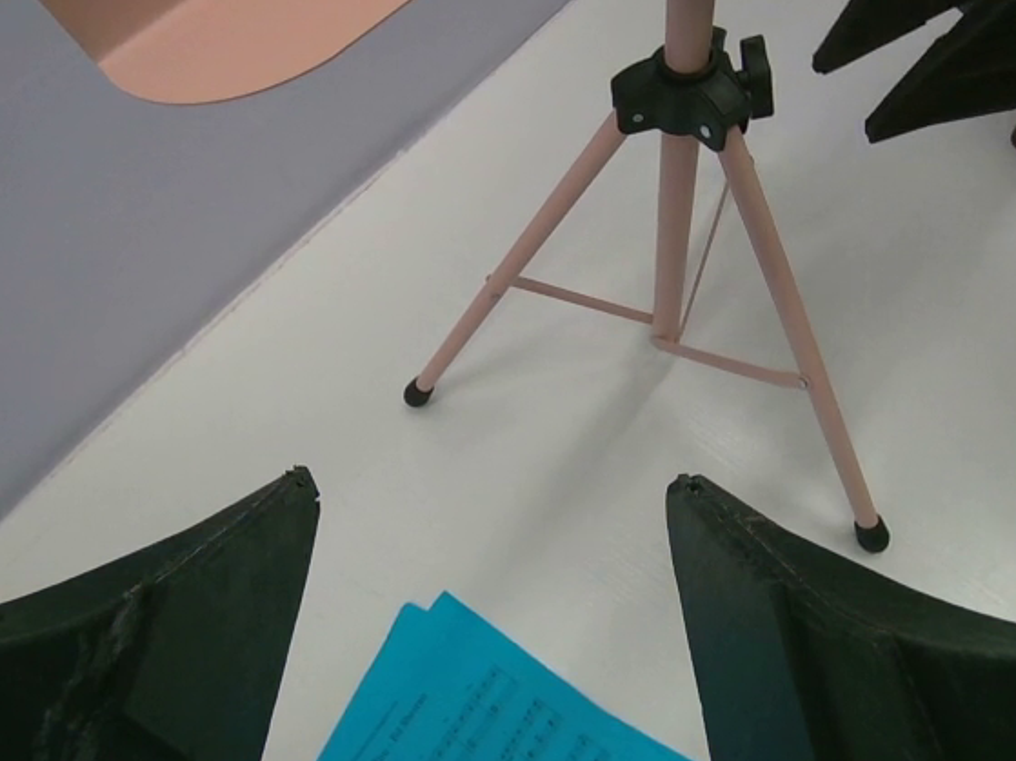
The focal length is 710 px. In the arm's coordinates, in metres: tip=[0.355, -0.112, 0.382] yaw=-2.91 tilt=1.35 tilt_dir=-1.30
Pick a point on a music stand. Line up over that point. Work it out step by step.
Music stand: at (687, 95)
Where the gripper would land: (601, 681)
Gap right in the image ~ 0.064 m
Gap up in the image ~ 0.211 m
Image right, in the arm's axes = (cos(yaw), sin(yaw)) = (cos(-2.91), sin(-2.91)) = (-0.973, -0.230)
Image up, in the arm's axes = (-sin(yaw), cos(yaw)) = (0.230, -0.973)
Move = gap right * image right + gap up * image up = 0.064 * (-0.973, -0.230) + 0.211 * (0.230, -0.973) = (-0.014, -0.220) m
New position = tip + move = (0.355, -0.112) + (-0.014, -0.220) = (0.341, -0.332) m
Length of the move = sqrt((-0.014)**2 + (-0.220)**2) = 0.220 m
Lined up before the move (within 0.02 m)? 0.220 >= 0.02, so no
